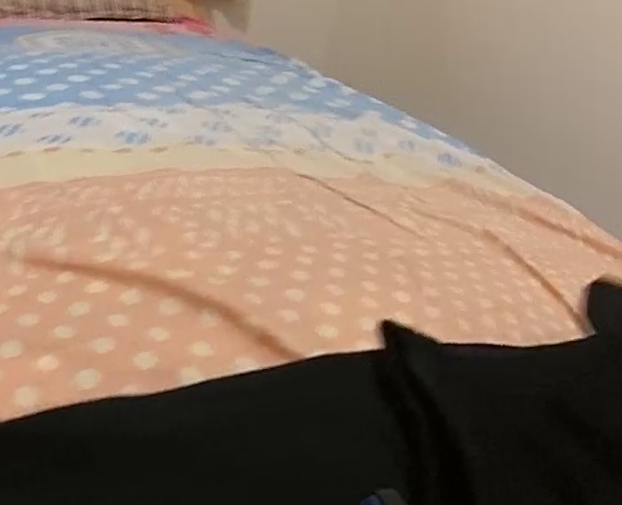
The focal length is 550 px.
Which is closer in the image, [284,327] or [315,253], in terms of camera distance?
[284,327]

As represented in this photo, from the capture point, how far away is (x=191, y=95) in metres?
0.670

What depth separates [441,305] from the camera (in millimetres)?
295

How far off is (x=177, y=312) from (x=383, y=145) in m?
0.494

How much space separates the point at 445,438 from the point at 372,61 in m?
1.873

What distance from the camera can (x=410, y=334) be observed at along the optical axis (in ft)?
0.771

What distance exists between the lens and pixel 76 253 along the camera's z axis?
0.843ft

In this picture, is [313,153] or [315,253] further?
[313,153]

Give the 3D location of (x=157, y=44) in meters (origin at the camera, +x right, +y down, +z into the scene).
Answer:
(-0.292, -0.446, 1.041)

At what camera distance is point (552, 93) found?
1.394 metres

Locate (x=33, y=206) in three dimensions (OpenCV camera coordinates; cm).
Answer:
(-17.7, -3.5, 31.5)

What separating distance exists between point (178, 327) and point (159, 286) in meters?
0.029

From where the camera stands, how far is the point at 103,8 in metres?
1.313

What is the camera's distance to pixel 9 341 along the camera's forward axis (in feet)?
0.635

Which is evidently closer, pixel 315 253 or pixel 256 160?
pixel 315 253

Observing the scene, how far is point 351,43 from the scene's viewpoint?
1.936 meters

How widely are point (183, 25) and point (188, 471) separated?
4.981 feet
